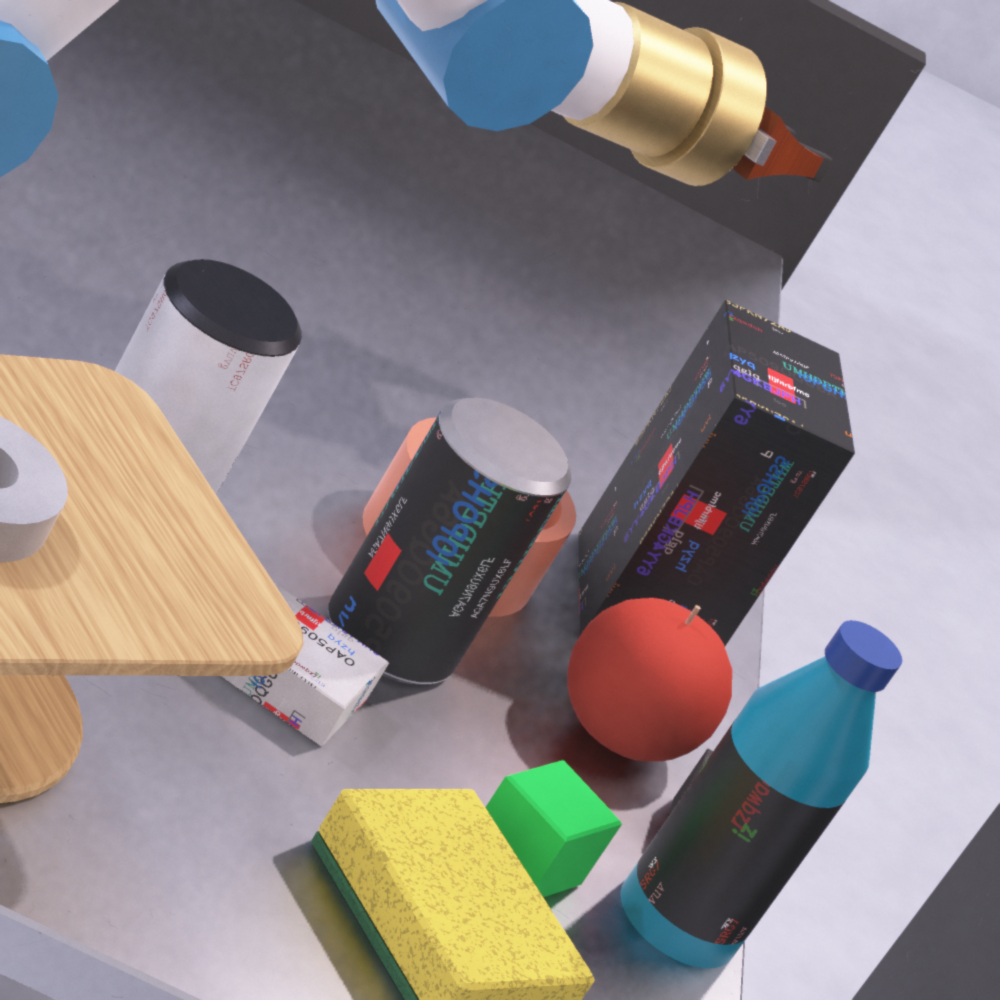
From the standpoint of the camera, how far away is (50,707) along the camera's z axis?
4.260 feet

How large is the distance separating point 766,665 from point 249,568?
186.3 cm

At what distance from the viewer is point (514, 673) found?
1.504 m

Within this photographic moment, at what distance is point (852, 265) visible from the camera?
13.104 feet

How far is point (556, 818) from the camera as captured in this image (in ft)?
4.432

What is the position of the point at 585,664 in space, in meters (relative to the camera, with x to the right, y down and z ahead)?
(0.039, 0.075, 1.465)

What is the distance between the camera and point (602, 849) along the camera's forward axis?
137.9cm

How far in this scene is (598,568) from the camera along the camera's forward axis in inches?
62.11

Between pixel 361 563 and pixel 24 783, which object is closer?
pixel 24 783

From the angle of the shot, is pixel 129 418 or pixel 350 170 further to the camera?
pixel 350 170

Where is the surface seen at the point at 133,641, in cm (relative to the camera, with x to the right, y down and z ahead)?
(-13.7, 5.3, 119.1)

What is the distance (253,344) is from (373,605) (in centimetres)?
13.7

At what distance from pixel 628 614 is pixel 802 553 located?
73.31 inches

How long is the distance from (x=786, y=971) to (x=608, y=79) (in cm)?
131.5

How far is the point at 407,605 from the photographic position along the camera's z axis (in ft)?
4.677

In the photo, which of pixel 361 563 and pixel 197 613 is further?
pixel 361 563

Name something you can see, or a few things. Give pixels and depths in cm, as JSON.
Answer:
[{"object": "bottle", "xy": [761, 802], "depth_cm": 134.1}, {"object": "box", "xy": [720, 475], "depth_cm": 150.8}]

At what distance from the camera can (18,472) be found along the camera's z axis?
1.207 m
